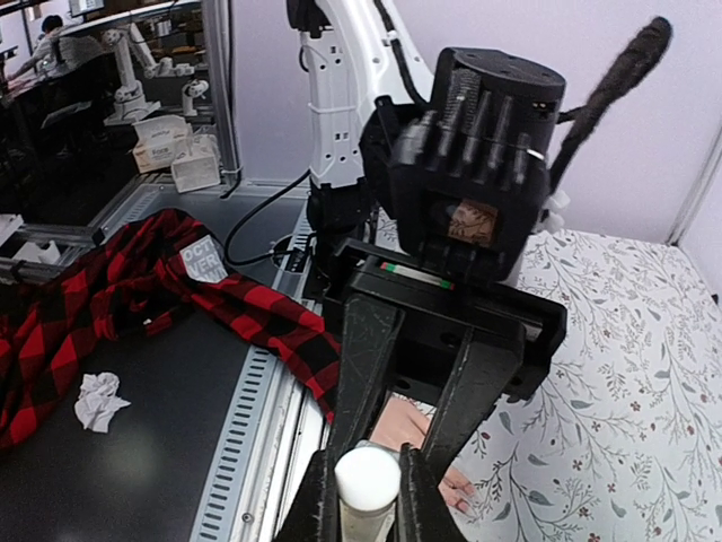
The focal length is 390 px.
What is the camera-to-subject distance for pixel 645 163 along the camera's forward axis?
2.076 ft

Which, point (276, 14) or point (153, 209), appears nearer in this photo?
point (276, 14)

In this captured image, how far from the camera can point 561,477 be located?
34.6 centimetres

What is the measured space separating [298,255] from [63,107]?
10.202 feet

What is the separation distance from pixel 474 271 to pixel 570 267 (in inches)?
23.81

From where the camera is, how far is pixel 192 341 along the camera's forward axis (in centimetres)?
46.6

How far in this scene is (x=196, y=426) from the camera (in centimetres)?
38.1

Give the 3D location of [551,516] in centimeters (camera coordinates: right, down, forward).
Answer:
(19.8, 26.0, 31.3)

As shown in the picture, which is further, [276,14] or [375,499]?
[276,14]

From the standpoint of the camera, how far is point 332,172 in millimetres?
457

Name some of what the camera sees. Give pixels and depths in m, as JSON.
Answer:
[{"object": "crumpled tissue", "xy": [99, 400], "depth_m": 0.366}]

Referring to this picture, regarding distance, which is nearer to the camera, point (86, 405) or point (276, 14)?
point (86, 405)

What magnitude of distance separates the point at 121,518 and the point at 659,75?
41.21 inches

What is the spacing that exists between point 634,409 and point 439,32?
0.641 m

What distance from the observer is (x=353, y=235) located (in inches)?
20.32

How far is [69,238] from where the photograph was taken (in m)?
0.602

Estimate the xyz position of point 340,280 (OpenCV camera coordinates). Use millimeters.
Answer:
(-9, 5, 162)

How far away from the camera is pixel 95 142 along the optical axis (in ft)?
8.076
